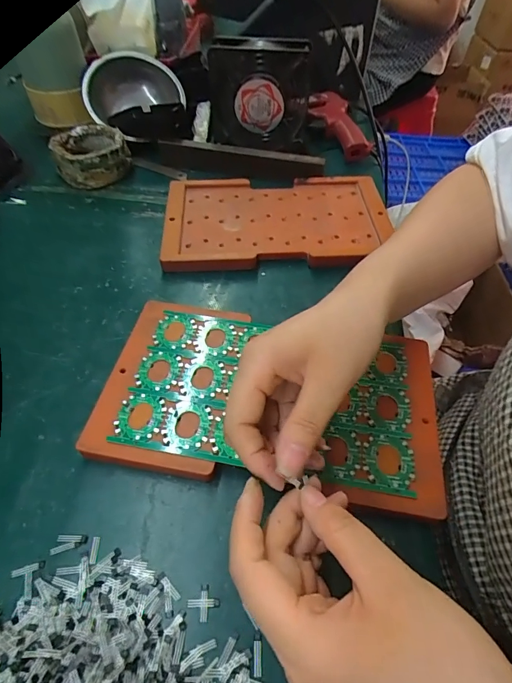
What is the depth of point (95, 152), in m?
0.46
